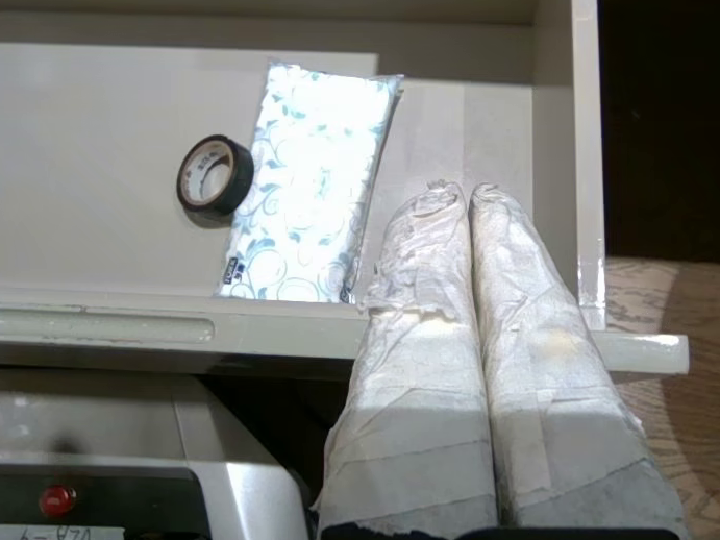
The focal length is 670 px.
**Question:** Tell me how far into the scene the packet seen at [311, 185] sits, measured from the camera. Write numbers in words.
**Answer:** Fifty centimetres.

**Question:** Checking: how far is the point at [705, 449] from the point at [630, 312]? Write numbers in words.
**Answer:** Twenty centimetres.

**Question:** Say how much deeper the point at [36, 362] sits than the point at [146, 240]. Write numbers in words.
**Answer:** Twelve centimetres.

